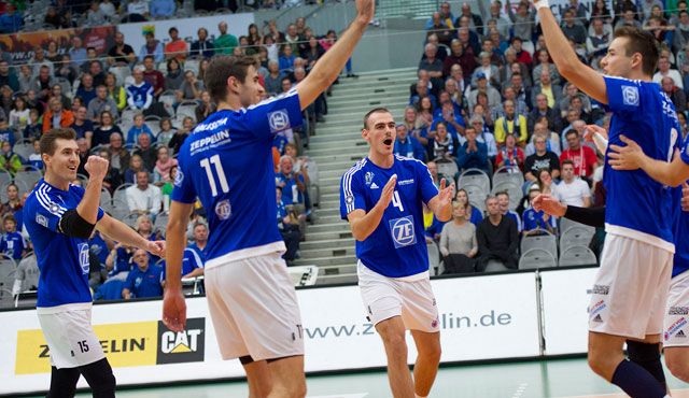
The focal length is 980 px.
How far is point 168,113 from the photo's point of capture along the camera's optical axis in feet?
75.6

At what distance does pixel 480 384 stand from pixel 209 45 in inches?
554

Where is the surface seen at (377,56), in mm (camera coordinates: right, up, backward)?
(748, 3252, -22438)

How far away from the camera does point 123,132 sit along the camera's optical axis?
22297 mm

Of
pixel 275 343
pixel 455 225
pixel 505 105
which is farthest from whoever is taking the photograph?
pixel 505 105

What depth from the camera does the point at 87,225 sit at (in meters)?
7.32

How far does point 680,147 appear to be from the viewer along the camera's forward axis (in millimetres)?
6707

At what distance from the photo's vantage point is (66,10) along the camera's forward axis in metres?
26.9

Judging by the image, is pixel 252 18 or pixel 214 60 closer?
pixel 214 60

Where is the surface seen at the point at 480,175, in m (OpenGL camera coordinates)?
(2.53, 0.43, -18.30)

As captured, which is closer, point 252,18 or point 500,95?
point 500,95

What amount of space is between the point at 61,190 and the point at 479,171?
11.6 metres

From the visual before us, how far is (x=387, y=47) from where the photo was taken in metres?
22.2

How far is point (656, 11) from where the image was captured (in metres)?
20.2

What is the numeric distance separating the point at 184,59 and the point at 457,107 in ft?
22.9

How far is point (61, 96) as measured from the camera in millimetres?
23156

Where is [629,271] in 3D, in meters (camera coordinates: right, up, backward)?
(1.77, -0.45, -6.11)

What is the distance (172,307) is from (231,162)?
0.95 m

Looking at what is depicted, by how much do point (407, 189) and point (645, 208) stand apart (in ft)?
9.68

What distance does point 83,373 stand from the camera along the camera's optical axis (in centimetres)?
761

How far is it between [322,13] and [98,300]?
10048 mm

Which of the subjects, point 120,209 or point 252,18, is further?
point 252,18

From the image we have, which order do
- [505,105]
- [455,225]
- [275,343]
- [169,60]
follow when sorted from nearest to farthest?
[275,343], [455,225], [505,105], [169,60]
